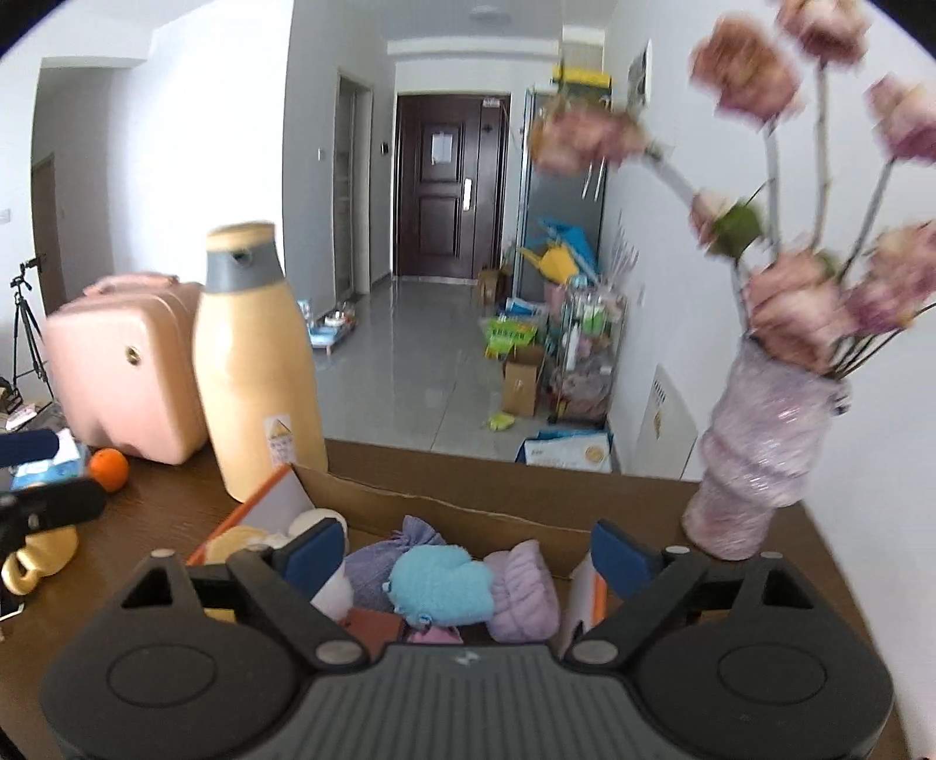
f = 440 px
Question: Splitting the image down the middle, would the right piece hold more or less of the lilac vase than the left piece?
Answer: more

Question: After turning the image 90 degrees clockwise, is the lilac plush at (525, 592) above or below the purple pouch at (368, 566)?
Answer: below

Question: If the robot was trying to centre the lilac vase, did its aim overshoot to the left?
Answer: yes

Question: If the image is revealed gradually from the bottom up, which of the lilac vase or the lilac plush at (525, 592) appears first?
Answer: the lilac plush

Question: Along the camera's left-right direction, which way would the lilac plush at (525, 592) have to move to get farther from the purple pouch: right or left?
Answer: right

